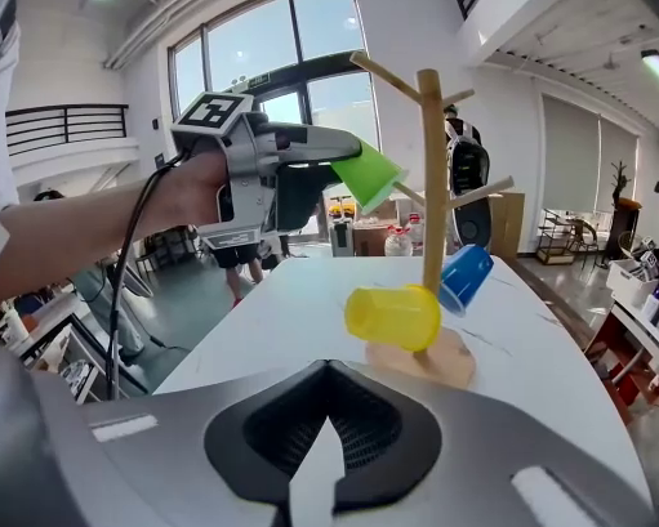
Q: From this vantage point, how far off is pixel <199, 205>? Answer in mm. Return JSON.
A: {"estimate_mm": 162}
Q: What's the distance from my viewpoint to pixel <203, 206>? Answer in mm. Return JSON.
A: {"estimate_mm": 164}
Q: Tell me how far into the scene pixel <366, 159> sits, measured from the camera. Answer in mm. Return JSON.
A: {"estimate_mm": 189}
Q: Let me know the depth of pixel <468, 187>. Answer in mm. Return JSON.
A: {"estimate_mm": 1257}
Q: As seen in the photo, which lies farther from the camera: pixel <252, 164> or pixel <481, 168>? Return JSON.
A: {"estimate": "pixel <481, 168>"}
